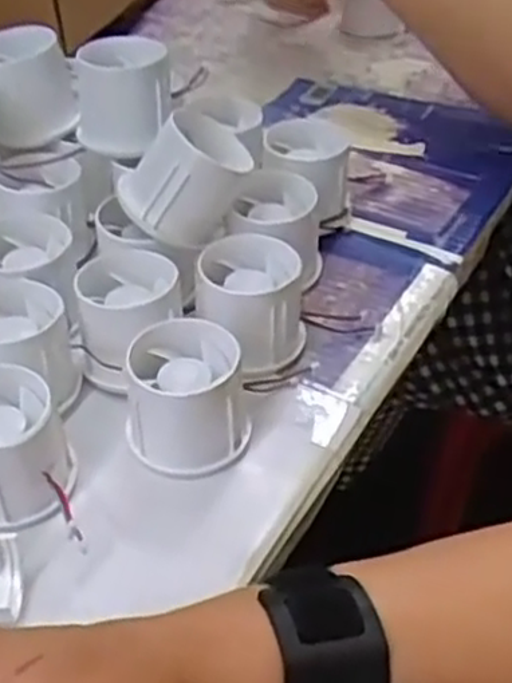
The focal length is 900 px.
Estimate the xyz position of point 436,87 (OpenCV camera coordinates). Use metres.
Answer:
(0.133, -0.188, 0.686)

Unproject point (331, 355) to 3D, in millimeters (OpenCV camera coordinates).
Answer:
(39, 8, 469)

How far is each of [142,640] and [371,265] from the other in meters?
0.304

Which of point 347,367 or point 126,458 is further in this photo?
point 347,367

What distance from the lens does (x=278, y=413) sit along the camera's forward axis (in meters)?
0.439

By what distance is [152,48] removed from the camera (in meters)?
0.508

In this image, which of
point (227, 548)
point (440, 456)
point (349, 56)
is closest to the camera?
point (227, 548)

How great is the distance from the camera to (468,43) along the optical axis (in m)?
0.575

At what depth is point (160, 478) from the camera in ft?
1.330

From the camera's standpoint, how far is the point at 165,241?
45.8cm

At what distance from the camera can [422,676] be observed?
0.294 m

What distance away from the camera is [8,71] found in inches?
19.33

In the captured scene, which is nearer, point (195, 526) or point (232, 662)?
point (232, 662)

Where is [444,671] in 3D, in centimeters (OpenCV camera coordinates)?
(6.1, 10.7, 29.5)

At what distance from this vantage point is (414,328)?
0.489 meters

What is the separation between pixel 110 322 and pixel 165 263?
0.150ft

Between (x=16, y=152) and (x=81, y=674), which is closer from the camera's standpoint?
(x=81, y=674)

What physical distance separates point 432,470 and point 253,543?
0.578m

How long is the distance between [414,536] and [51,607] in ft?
2.150

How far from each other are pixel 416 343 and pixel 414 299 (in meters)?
0.031

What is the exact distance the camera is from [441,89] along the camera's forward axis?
2.242 ft

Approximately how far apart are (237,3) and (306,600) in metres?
0.626

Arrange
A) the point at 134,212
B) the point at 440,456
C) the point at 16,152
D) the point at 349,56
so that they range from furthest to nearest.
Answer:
1. the point at 440,456
2. the point at 349,56
3. the point at 16,152
4. the point at 134,212
